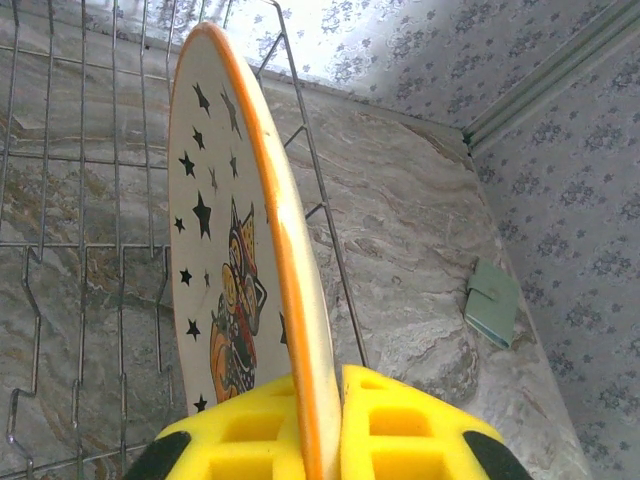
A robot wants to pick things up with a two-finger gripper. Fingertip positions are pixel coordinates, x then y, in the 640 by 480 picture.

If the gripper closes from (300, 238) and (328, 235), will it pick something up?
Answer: Yes

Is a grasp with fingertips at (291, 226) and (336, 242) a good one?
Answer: Yes

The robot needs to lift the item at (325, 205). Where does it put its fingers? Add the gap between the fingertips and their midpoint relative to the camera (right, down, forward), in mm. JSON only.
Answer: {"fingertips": [[297, 223], [325, 225]], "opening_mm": 27, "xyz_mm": [-8, -13, 338]}

